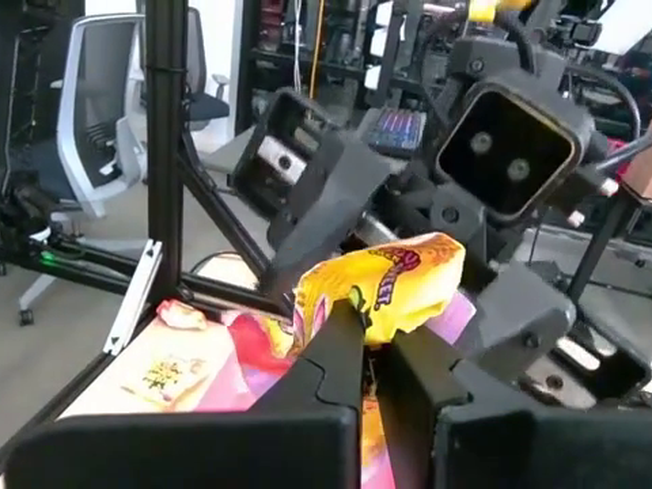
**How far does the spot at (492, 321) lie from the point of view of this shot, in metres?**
Roughly 0.146 m from the viewpoint.

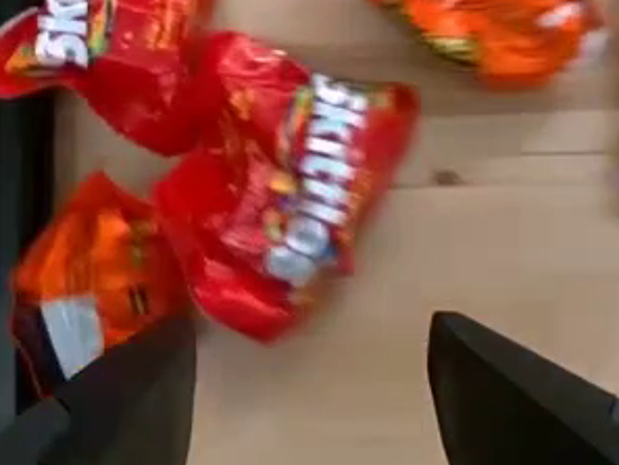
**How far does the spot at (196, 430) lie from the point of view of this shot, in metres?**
Roughly 0.188 m from the viewpoint.

